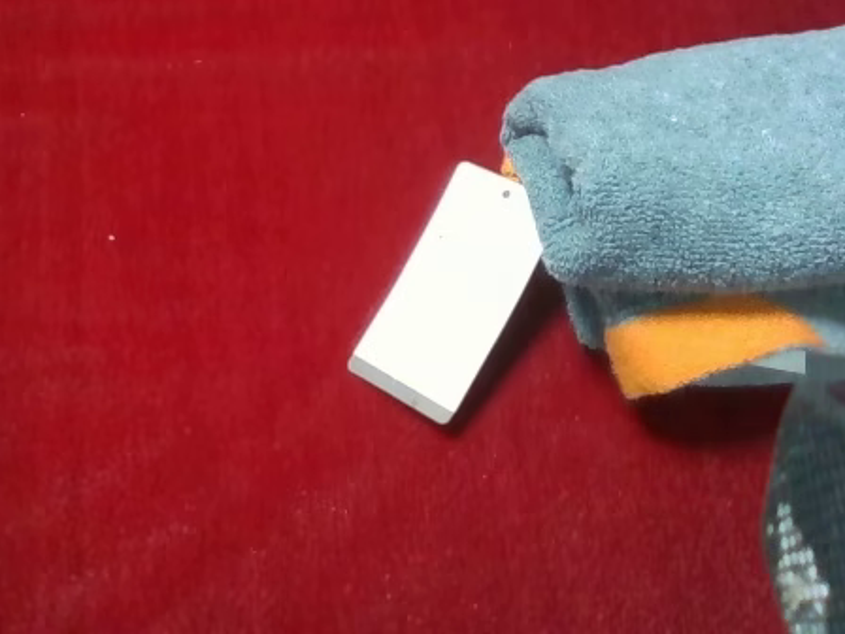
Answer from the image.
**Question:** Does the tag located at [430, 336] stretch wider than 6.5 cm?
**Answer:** Nope.

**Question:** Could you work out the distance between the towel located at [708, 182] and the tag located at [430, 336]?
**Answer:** 10.0 cm.

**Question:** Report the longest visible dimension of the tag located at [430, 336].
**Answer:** 8.0 cm.

